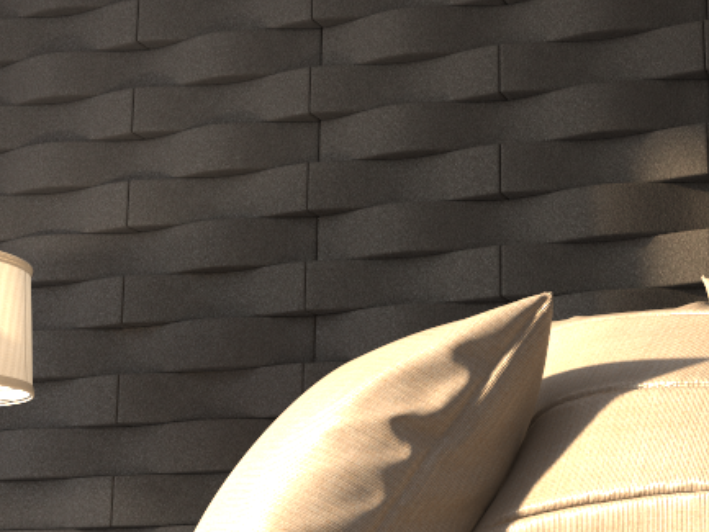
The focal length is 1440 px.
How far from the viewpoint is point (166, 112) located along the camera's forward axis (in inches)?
121

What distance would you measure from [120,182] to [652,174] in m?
1.11

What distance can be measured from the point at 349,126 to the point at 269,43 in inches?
10.4

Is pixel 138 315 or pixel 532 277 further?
pixel 138 315

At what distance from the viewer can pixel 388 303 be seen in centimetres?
280

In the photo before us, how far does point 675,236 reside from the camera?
8.40ft

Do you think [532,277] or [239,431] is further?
[239,431]

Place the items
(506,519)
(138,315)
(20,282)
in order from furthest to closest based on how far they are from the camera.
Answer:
(138,315) > (20,282) > (506,519)

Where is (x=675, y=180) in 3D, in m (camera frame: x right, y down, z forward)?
(0.59, -0.16, 2.60)

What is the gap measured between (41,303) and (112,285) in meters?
0.19

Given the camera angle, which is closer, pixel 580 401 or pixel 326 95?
pixel 580 401

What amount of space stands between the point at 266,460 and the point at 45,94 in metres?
1.76

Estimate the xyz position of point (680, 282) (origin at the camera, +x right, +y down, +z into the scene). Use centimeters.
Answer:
(58, 3, 254)

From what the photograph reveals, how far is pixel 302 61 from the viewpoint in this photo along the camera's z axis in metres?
2.99

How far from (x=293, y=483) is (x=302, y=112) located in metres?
1.48

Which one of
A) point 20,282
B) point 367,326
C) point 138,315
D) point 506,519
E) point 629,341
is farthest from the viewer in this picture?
point 138,315

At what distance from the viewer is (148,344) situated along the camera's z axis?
3.00m

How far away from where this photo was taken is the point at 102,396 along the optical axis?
2982 mm

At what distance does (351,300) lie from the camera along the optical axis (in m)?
2.81

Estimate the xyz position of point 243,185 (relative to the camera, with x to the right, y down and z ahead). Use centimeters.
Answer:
(-22, -16, 298)

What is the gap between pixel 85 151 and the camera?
3.13m

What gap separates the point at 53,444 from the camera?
9.86 feet

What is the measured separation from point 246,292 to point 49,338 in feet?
1.41
